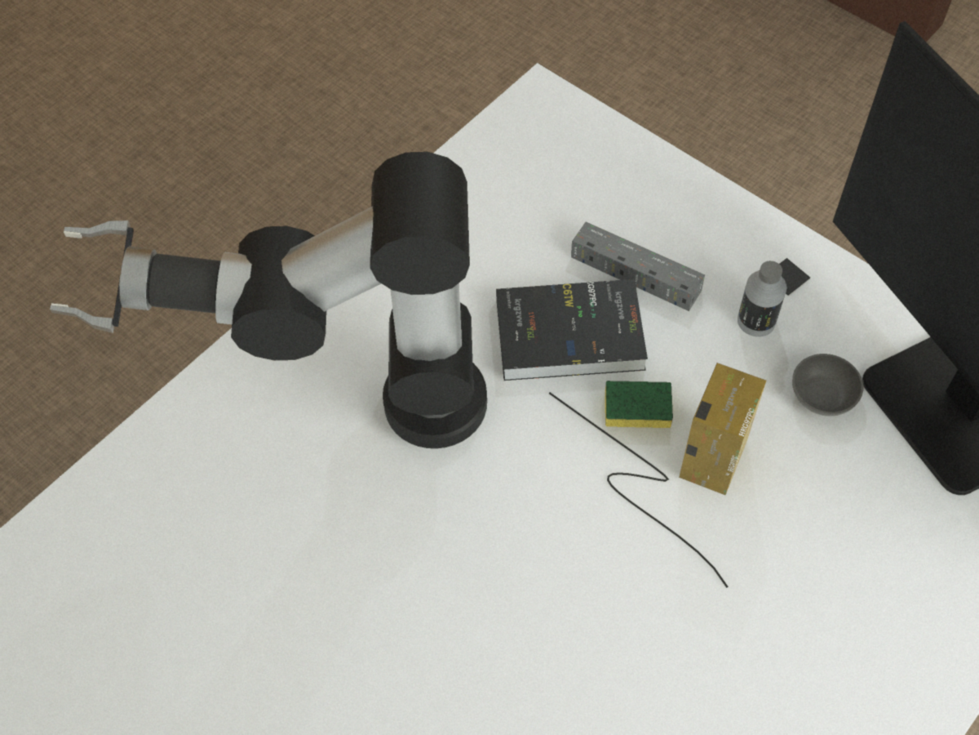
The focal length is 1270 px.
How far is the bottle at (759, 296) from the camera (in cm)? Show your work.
True size ~ 5.3 cm
Endpoints: (744, 292), (781, 304)
Size in pixels = sqrt((781 - 744)**2 + (304 - 292)**2) = 39 px
Distance from the camera = focal length * true size / size in pixels = 1270 * 5.3 / 39 = 172.6 cm
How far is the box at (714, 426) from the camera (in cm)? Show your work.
True size ~ 6.9 cm
Endpoints: (693, 419), (747, 438)
Size in pixels = sqrt((747 - 693)**2 + (438 - 419)**2) = 57 px
Distance from the camera = focal length * true size / size in pixels = 1270 * 6.9 / 57 = 153.7 cm
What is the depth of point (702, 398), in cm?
157.9
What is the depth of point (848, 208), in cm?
176.6
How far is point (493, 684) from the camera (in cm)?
155.7
